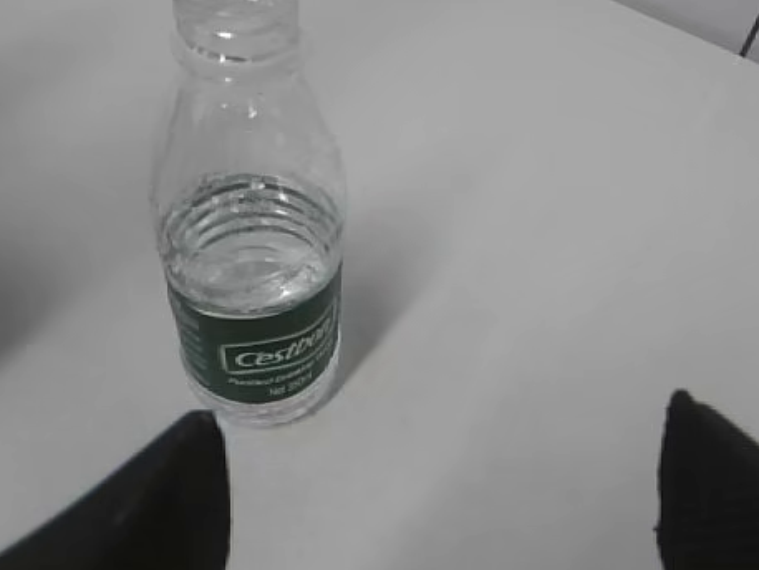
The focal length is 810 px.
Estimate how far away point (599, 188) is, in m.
0.417
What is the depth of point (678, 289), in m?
0.382
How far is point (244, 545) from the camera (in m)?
0.283
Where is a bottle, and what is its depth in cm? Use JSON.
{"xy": [252, 252], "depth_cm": 23.7}
